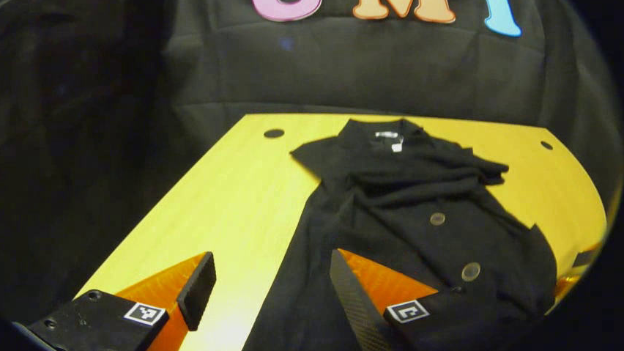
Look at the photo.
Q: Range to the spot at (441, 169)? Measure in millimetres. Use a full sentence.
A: The spot at (441, 169) appears at a camera distance of 322 mm.
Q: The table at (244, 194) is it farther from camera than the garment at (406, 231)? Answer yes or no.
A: yes
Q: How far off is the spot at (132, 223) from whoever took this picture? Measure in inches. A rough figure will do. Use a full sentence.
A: In this image, the depth of the spot at (132, 223) is roughly 23 in.
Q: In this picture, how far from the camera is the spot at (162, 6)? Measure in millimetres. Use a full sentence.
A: Along the camera's viewing axis, the spot at (162, 6) is 521 mm out.
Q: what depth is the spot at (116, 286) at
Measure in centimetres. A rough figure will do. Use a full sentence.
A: In camera coordinates, the spot at (116, 286) has a depth of 19 cm.
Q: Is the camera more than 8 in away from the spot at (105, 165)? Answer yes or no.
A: yes
